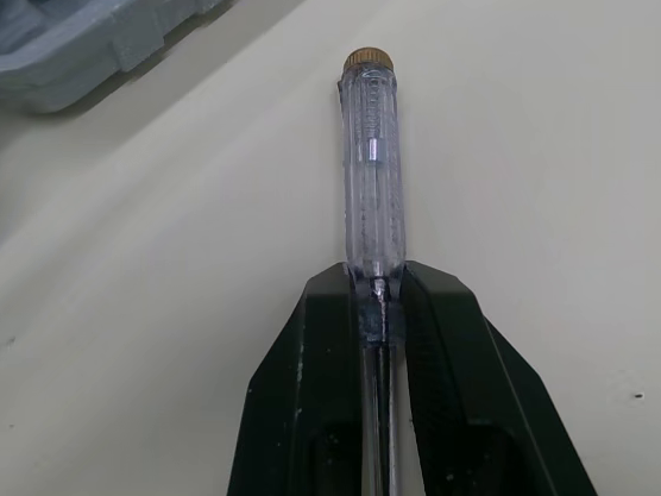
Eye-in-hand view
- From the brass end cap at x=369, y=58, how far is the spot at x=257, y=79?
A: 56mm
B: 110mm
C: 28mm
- C: 28mm
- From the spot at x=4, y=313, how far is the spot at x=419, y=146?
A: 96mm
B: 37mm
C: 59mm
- A: 96mm
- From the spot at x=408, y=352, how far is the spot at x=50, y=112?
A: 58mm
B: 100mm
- B: 100mm
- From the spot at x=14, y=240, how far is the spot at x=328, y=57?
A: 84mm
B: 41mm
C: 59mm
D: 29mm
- A: 84mm
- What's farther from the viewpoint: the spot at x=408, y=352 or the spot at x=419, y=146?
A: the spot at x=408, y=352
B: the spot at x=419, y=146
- B: the spot at x=419, y=146
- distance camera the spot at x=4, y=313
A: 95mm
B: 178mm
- A: 95mm
